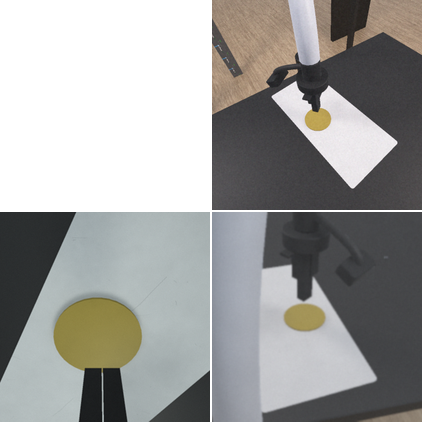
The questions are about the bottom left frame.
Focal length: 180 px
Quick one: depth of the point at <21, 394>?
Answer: The point at <21, 394> sits about 23.0 centimeters away.
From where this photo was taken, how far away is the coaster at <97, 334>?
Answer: 18.4 centimeters, roughly.
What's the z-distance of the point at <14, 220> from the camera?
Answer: It's roughly 13.8 centimeters from the lens.
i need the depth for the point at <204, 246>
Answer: Somewhere near 15.3 centimeters.
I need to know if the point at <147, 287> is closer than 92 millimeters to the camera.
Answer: no
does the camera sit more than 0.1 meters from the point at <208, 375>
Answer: yes
